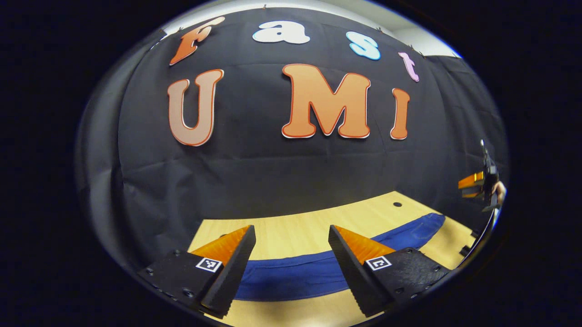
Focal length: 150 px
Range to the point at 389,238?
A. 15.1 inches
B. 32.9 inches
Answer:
A.
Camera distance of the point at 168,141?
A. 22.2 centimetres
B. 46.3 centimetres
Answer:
B.
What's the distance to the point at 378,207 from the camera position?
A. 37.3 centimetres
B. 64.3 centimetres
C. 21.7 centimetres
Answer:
B.
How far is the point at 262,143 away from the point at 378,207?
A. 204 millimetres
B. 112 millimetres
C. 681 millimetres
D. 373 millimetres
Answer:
C.
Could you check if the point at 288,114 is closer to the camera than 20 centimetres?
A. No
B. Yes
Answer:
A.
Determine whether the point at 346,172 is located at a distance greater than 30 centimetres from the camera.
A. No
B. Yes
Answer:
B.
